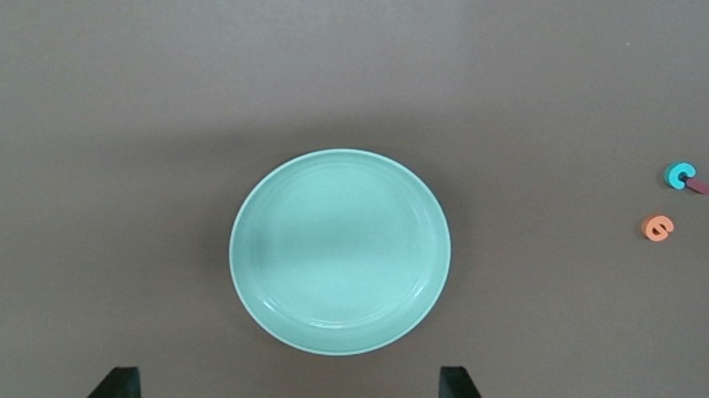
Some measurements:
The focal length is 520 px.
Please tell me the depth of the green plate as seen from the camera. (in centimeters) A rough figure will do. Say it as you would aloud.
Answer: Forty-eight centimetres.
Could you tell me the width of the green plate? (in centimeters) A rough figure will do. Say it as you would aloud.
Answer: Twenty centimetres.
